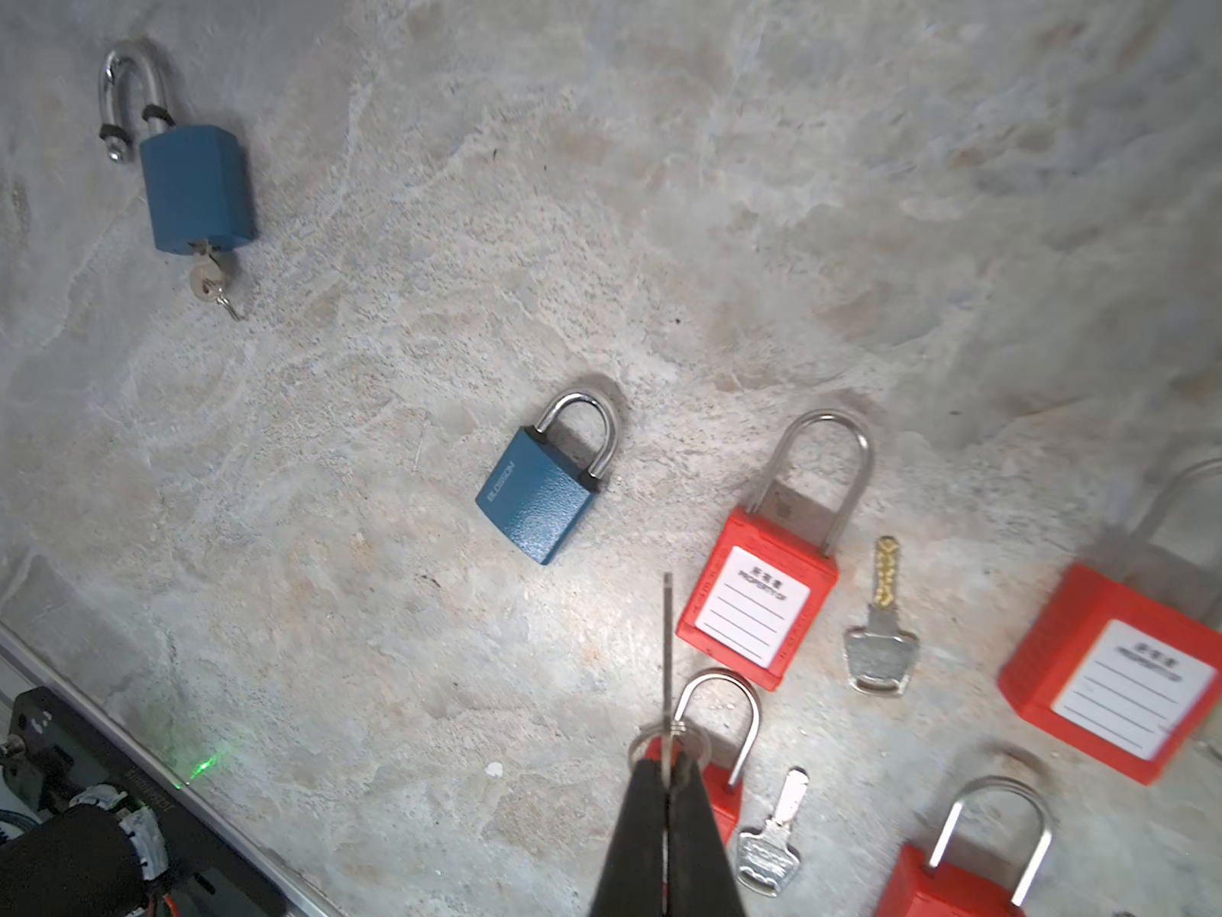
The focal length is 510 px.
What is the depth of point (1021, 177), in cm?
15.0
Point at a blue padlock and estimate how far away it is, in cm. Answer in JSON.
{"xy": [538, 491], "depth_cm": 19.0}
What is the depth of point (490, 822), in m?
0.237
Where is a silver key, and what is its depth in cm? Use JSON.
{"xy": [767, 857], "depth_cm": 20.2}
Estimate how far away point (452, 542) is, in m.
0.220
